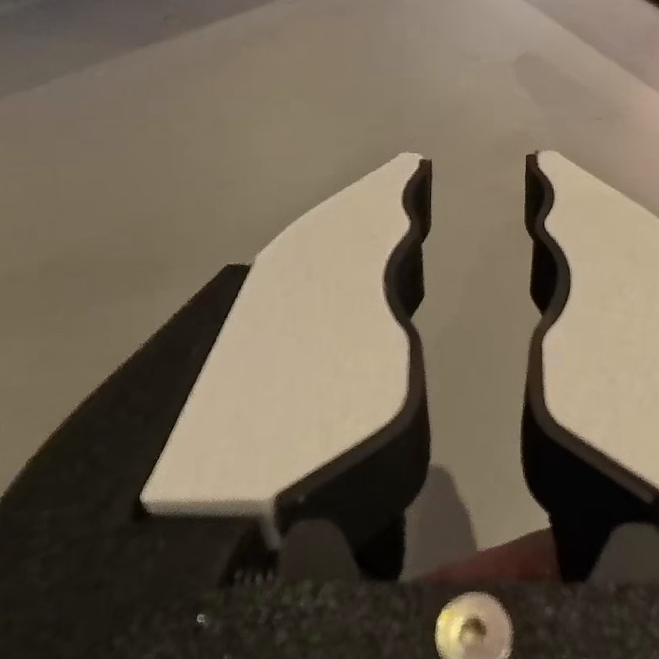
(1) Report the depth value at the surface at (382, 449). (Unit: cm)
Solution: Roughly 7.2 centimetres
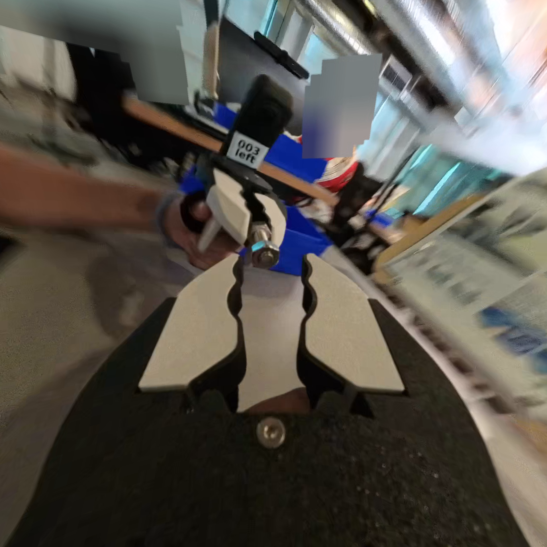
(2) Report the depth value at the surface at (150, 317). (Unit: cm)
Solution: Roughly 8.3 centimetres
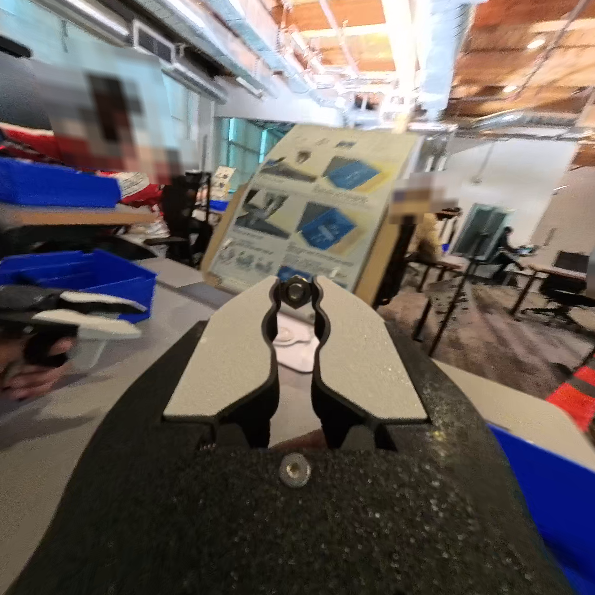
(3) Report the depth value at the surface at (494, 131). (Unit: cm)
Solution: Roughly 443.5 centimetres
